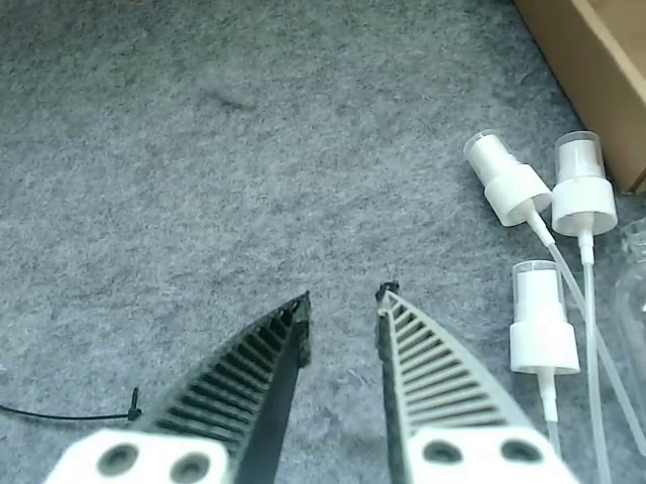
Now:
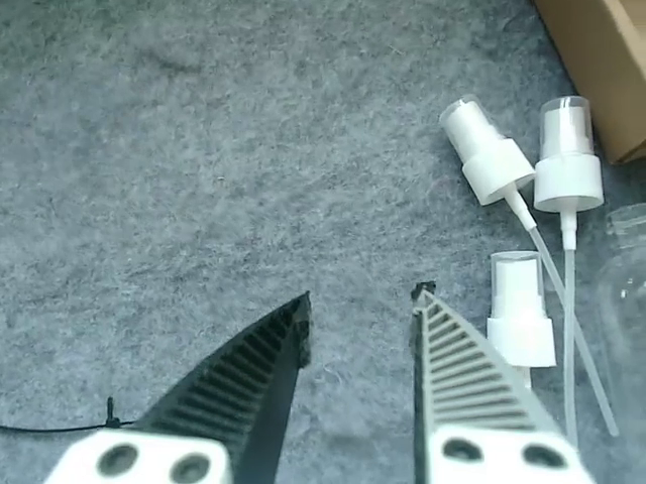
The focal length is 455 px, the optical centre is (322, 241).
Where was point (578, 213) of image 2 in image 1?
[595, 235]
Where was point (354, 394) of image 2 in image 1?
[376, 398]
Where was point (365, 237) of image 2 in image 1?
[393, 252]
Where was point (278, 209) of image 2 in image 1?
[313, 224]
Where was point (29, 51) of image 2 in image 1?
[110, 90]
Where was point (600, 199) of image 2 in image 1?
[613, 218]
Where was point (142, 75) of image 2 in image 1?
[204, 111]
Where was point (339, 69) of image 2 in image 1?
[376, 111]
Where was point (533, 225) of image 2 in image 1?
[551, 241]
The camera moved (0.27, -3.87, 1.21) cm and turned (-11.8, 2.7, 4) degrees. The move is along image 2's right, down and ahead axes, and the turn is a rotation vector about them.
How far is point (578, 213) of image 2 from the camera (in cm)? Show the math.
In image 1: (595, 235)
Lens distortion: small
Without the rotation = (595, 235) rotated by (11.8, -2.7, -4) degrees = (569, 123)
Disparity in y = 123 - 213 = -90 px
Pixels from centre = 123 - 241 = -118 px
Depth = (focal length * move down - pixels from centre * move ahead) / disparity = (455 * (-3.87) - (-118) * 1.21) / (-90) = (-1760.85 - (-142.78)) / (-90) = -1618.07 / (-90) = 18.0 cm
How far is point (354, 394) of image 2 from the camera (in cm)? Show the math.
In image 1: (376, 398)
Lens distortion: small
Without the rotation = (376, 398) rotated by (11.8, -2.7, -4) degrees = (359, 295)
Disparity in y = 295 - 394 = -99 px
Pixels from centre = 295 - 241 = 54 px
Depth = (focal length * move down - pixels from centre * move ahead) / disparity = (455 * (-3.87) - 54 * 1.21) / (-99) = (-1760.85 - 65.34) / (-99) = -1826.19 / (-99) = 18.4 cm
